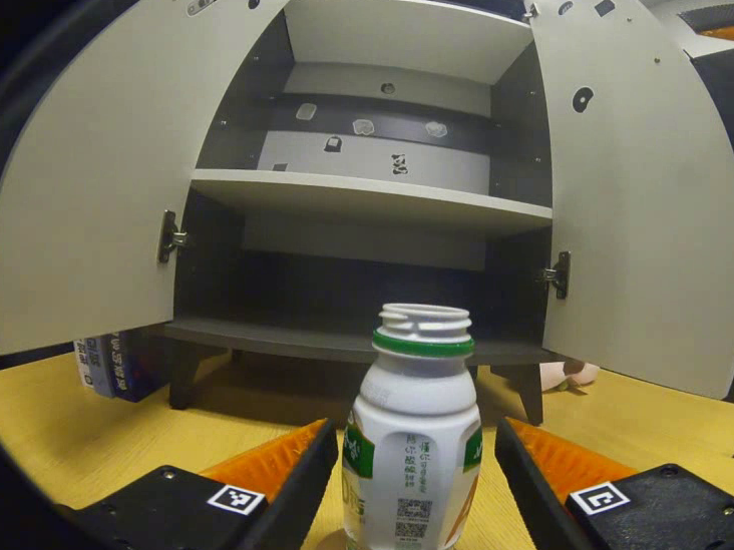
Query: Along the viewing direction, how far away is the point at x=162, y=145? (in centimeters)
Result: Around 25.0 cm.
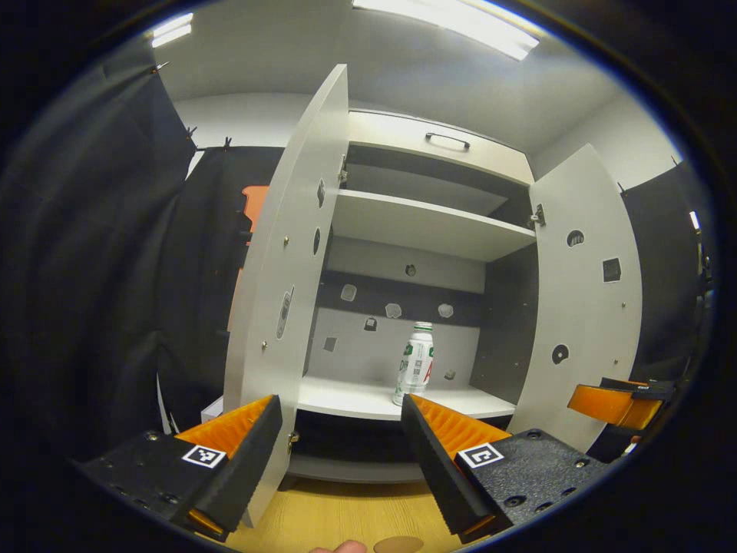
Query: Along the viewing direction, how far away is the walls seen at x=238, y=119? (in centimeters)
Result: Around 91.5 cm.
